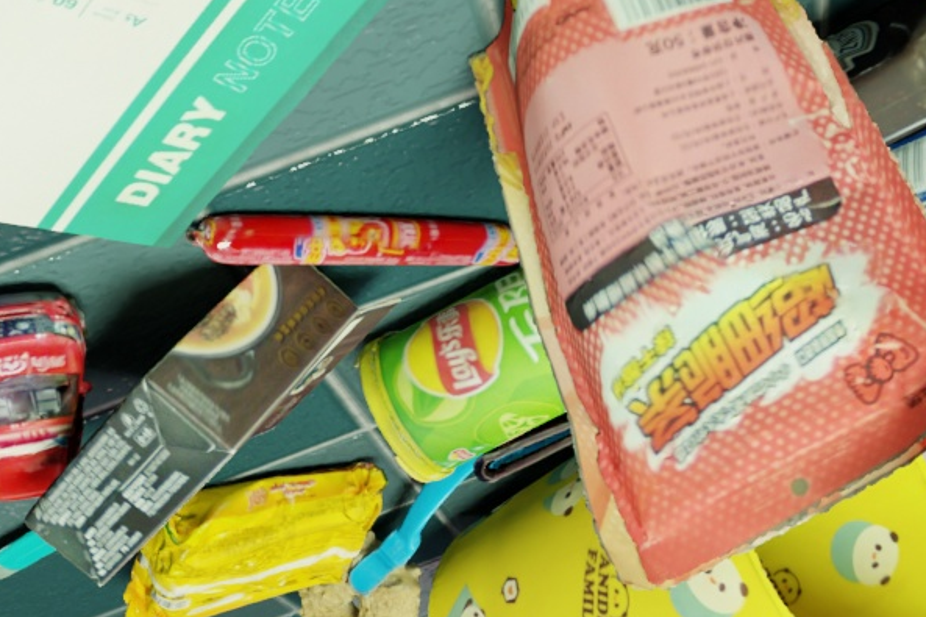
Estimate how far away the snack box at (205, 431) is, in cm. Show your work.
Edge pixels: (0, 578), (316, 270)
Physical span ≈ 17.7 cm
Span in the image = √((316 − 0)² + (578 − 270)²) = 441 px
Focal length ≈ 1430 px
Depth = focal length × physical span ÷ span in the image = 1430 × 17.7 ÷ 441 = 57.4 cm
